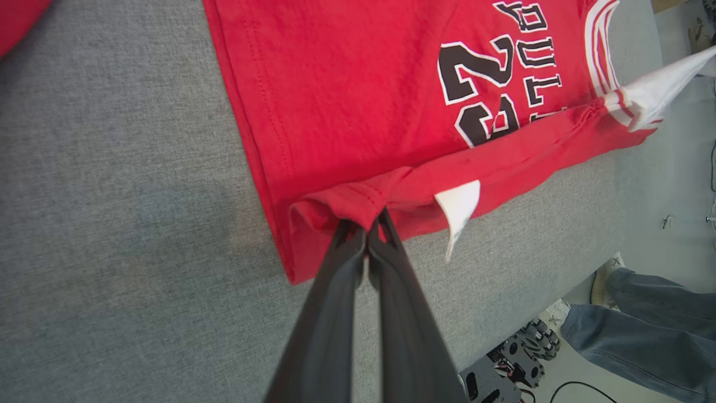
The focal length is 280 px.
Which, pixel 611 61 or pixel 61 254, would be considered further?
pixel 611 61

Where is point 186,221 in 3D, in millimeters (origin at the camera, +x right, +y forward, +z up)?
(-81, 130, -14)

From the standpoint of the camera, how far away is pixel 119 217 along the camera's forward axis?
0.119 m

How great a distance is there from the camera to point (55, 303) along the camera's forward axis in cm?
11.0

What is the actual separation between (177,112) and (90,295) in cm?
9.0

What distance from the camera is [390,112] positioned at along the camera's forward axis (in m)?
0.171

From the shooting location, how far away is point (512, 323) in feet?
0.836

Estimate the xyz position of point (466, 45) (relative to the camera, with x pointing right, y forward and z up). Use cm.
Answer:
(7.9, 19.4, 10.5)

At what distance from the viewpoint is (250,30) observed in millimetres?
138

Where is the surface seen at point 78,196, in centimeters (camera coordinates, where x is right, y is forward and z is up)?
(-11.8, 11.3, -0.2)

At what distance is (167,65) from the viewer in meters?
0.125

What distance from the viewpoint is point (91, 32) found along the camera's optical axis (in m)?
0.113

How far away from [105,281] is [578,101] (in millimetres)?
371

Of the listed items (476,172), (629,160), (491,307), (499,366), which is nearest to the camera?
(476,172)

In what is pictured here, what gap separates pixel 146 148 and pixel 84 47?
0.049 metres

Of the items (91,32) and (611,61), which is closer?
(91,32)

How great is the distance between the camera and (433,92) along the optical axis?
0.182 m

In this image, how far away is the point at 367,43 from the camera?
0.543 ft

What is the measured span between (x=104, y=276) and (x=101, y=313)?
0.017m

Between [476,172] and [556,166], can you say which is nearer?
[476,172]

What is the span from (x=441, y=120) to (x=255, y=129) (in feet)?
0.390

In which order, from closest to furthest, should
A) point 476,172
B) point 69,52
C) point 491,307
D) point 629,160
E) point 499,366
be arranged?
point 69,52, point 476,172, point 491,307, point 629,160, point 499,366

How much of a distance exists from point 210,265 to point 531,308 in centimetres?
28.7
